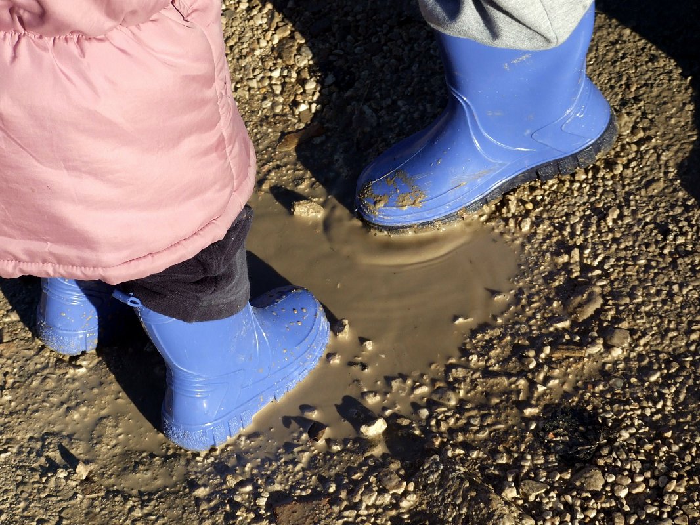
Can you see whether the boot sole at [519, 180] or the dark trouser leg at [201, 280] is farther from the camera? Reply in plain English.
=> I think the boot sole.
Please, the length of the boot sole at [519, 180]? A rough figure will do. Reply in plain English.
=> Around 250 millimeters, longest side.
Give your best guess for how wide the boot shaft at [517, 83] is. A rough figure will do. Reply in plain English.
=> About 122 millimeters across.
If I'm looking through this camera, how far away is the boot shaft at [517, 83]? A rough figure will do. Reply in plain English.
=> It's about 951 millimeters away.
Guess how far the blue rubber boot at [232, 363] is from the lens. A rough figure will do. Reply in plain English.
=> Depth: 894 millimeters.
